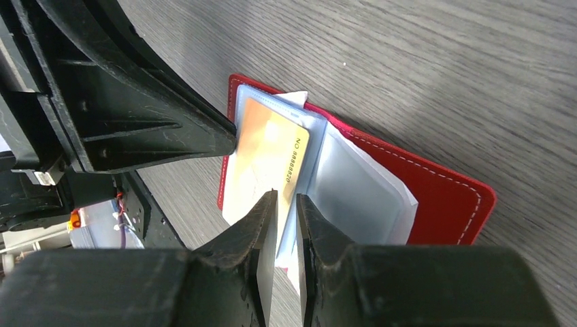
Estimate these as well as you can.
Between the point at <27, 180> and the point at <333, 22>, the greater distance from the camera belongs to the point at <27, 180>.
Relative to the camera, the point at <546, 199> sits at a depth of 9 cm.
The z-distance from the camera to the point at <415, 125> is 12 cm.
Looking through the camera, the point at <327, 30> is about 14 cm away.
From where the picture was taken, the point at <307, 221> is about 10 cm away.
